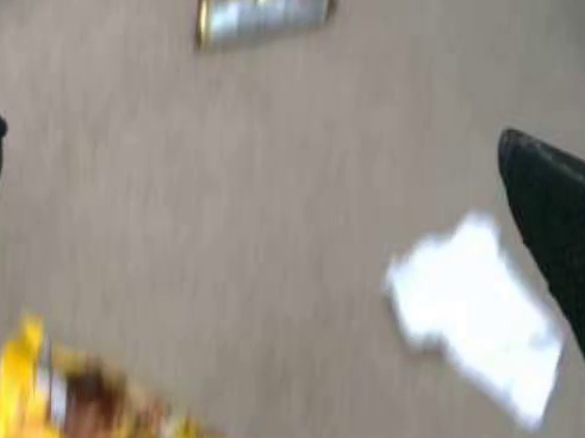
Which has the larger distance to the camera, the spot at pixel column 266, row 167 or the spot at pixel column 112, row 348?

the spot at pixel column 266, row 167

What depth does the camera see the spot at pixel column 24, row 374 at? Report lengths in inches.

15.0 in

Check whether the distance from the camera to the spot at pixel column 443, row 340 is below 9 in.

no

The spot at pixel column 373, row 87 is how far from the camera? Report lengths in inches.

25.5 in

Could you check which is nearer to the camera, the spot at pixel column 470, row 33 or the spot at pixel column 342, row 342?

the spot at pixel column 342, row 342

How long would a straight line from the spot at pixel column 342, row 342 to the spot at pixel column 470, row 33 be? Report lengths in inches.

15.8 in

